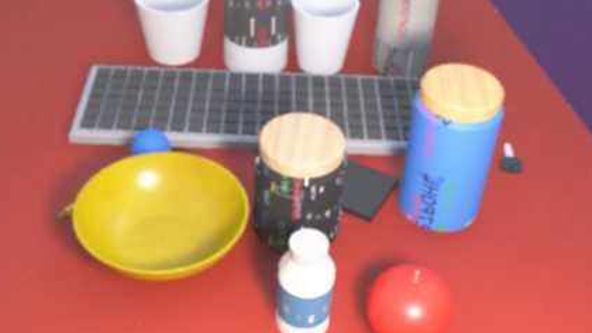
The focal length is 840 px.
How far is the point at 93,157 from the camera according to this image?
0.861m

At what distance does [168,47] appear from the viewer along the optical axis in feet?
3.201

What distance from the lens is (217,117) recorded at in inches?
35.25

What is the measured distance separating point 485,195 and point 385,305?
234 millimetres

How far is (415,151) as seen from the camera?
764 millimetres

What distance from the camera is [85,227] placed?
2.431 feet

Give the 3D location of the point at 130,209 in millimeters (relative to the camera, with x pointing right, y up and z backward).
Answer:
(-158, -41, -793)

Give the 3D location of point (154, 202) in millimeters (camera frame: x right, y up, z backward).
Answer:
(-136, -35, -803)

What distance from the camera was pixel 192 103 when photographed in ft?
2.992

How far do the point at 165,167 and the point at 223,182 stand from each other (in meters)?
0.061

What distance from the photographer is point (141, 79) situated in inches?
37.06

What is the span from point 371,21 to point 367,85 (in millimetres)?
172

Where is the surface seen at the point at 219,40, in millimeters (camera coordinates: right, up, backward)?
(-96, 159, -1044)

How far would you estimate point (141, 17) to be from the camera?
963 millimetres

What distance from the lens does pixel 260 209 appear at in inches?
29.61
